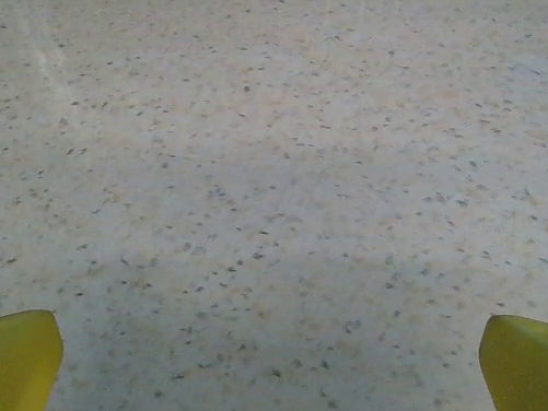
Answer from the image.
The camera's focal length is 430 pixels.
<question>Who's farther from the camera here, the spot at [111, 174] or the spot at [19, 63]?</question>
<answer>the spot at [19, 63]</answer>
<question>Out of the spot at [301, 167] and the spot at [408, 57], which one is the farther away?</question>
<answer>the spot at [408, 57]</answer>
<question>What is the Euclidean distance between the spot at [399, 336] and the spot at [19, 63]?</question>
<answer>10.7 inches</answer>
<question>How long would a straight line from the spot at [111, 174] to the spot at [317, 307] be?</question>
<answer>4.6 inches</answer>
<question>How far away from the viewer does the spot at [27, 156] sit?</question>
<answer>8.4 inches</answer>
<question>So how far away from us is the spot at [317, 307] in this picture?</question>
<answer>6.4 inches</answer>
<question>Is distance camera to the spot at [399, 336] smaller than 10 inches? Yes or no?</question>
<answer>yes</answer>
<question>Find the distance between the spot at [408, 57] and the spot at [27, 156].</question>
<answer>8.8 inches</answer>
